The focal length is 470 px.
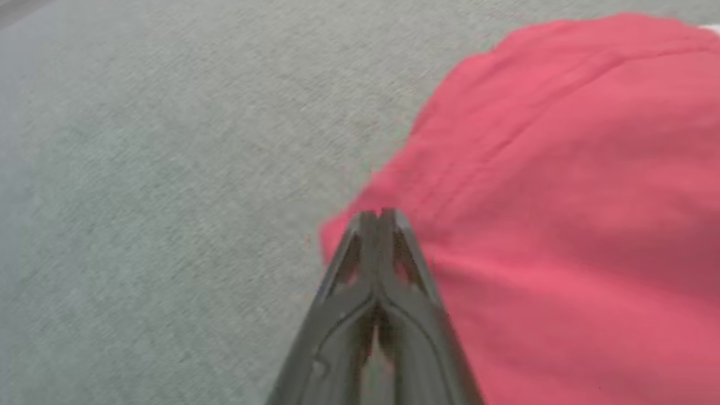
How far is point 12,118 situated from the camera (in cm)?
26.8

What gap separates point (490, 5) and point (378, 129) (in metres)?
0.092

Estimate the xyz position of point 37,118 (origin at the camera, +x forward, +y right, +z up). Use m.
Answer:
(0.259, -0.177, 0.046)

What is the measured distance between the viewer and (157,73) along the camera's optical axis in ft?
0.816

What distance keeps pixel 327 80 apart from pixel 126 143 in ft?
0.319

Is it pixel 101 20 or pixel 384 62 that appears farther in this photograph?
pixel 101 20

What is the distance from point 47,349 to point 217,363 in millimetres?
70

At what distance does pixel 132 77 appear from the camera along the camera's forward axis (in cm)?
25.3

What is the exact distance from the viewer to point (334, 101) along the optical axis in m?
0.195

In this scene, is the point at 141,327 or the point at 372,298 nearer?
the point at 372,298

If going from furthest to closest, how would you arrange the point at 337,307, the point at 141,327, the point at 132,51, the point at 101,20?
the point at 101,20 → the point at 132,51 → the point at 141,327 → the point at 337,307

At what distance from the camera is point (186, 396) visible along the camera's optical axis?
0.138 metres

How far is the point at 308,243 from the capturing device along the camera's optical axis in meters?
0.156

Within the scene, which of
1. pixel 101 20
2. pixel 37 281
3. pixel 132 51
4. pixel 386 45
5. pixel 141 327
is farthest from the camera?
pixel 101 20

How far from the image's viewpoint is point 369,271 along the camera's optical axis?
0.087 m

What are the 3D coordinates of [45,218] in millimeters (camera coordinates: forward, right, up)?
(205, -136, -7)

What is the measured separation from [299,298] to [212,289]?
32mm

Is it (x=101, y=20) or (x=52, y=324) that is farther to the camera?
(x=101, y=20)

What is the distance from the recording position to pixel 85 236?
0.623 ft

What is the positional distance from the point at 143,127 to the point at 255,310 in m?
0.123

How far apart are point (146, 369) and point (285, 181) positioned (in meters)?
0.076

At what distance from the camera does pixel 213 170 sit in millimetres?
190

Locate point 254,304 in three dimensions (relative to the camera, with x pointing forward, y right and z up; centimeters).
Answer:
(14.8, -3.3, -3.2)
